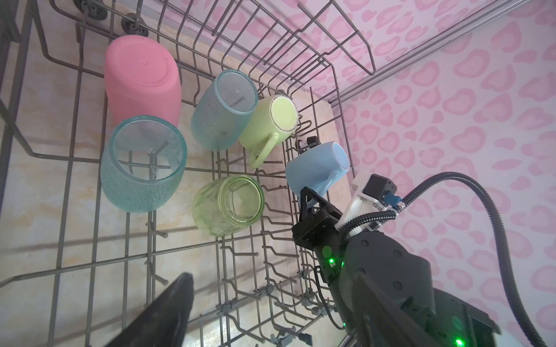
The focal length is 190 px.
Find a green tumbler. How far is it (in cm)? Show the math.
Position in the image: (228, 203)
Edges: (218, 179), (237, 231)
Span in pixels = sqrt((237 - 218)^2 + (231 - 179)^2) = 55 px
Physical span ≈ 6.5 cm
Depth = focal length * physical span / span in pixels = 190 * 6.5 / 55 = 22.5 cm
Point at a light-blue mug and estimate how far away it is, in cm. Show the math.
Position in the image: (319, 166)
Edges: (290, 188), (346, 153)
Span in pixels = sqrt((346 - 290)^2 + (188 - 153)^2) = 66 px
Physical span ≈ 11.9 cm
Depth = focal length * physical span / span in pixels = 190 * 11.9 / 66 = 34.3 cm
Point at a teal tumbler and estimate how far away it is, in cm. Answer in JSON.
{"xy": [143, 139], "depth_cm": 16.1}
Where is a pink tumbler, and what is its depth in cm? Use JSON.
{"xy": [141, 77], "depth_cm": 18.1}
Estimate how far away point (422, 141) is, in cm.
64.3
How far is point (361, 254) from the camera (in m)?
0.182
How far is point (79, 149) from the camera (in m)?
0.245
